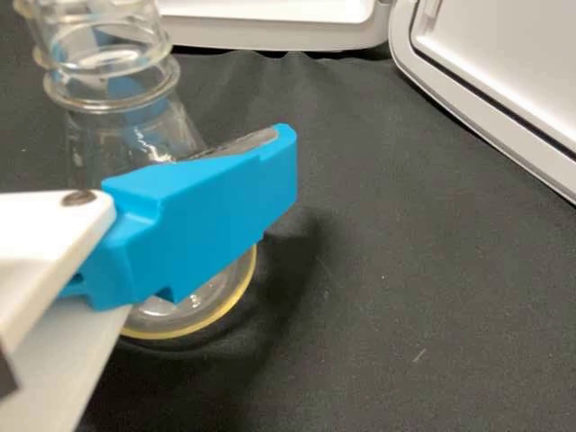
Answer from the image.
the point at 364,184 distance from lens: 24.1cm.
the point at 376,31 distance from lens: 33.6cm.
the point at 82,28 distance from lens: 10.2cm.
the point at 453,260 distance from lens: 20.5cm.
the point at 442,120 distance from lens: 29.0cm.
